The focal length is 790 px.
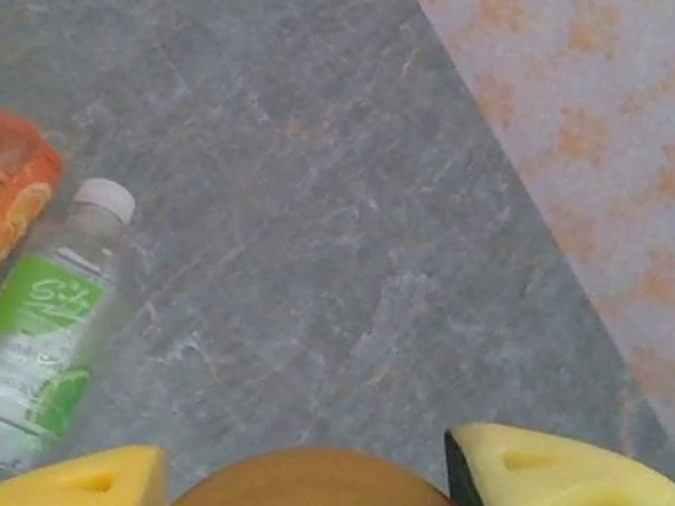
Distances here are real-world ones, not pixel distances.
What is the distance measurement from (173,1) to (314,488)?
0.523 m

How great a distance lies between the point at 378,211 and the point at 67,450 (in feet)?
0.907

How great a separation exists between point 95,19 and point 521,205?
375mm

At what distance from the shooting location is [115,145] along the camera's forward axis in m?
0.483

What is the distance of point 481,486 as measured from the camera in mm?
78

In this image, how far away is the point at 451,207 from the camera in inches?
24.71

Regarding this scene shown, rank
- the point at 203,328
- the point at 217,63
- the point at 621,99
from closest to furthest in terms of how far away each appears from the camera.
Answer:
the point at 203,328 → the point at 217,63 → the point at 621,99

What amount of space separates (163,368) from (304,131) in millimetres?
209

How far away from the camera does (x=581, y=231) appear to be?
0.732 meters

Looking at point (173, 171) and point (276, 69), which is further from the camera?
point (276, 69)

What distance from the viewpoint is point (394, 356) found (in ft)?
1.789

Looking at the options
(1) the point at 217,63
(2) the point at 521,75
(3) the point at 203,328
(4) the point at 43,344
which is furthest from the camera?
(2) the point at 521,75

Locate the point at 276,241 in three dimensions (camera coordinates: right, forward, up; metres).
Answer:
(-0.041, 0.525, 0.008)

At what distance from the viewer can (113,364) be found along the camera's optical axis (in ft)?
1.434

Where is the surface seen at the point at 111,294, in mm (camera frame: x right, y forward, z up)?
(-113, 394, -20)

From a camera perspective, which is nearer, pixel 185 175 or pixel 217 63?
pixel 185 175

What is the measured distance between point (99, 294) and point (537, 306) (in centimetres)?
37.5

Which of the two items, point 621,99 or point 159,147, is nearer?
point 159,147

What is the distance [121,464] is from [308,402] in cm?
41.9

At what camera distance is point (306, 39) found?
60.7 centimetres

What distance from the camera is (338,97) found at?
60.2 centimetres

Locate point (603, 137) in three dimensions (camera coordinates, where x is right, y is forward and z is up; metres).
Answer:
(0.228, 0.686, 0.100)

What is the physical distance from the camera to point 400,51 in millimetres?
663
